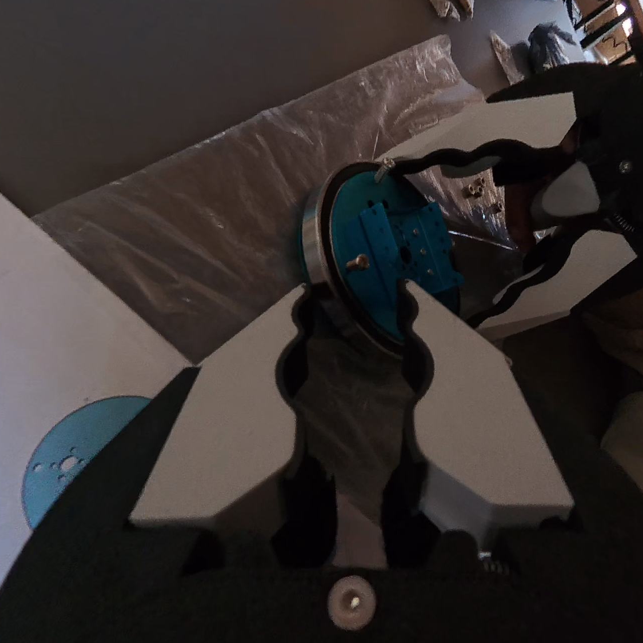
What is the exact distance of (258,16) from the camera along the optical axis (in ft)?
0.608

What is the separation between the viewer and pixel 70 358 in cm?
11.2

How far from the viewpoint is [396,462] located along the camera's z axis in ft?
0.551

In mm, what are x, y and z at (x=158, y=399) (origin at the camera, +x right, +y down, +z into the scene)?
(-33, 17, 89)

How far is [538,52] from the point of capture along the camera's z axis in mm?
401

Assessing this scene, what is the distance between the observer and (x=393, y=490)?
16.1 centimetres

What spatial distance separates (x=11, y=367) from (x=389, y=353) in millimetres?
114

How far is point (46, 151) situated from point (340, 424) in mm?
127

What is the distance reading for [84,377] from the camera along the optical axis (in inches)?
4.44

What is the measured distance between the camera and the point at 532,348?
10.46 inches

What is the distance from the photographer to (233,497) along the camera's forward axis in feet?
0.220

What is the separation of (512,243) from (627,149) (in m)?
0.114

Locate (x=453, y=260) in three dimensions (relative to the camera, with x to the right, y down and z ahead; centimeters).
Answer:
(6.8, -3.0, 19.8)

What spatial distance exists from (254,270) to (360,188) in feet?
0.194

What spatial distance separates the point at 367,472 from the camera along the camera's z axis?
0.158 meters

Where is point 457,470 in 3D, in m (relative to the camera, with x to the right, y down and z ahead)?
(0.024, 0.026, 0.068)
